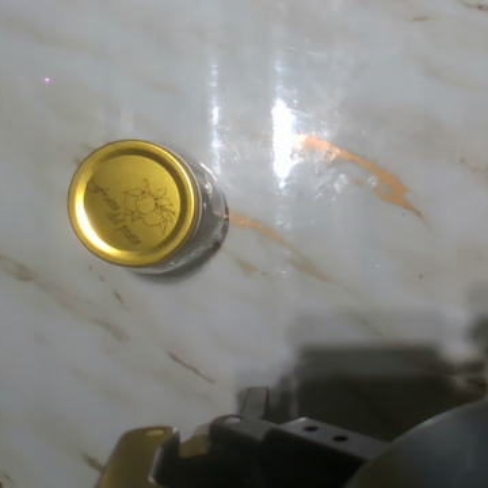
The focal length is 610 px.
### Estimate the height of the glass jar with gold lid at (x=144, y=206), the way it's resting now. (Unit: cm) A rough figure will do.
~9 cm

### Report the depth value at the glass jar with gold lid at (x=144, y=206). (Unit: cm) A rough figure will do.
~34 cm

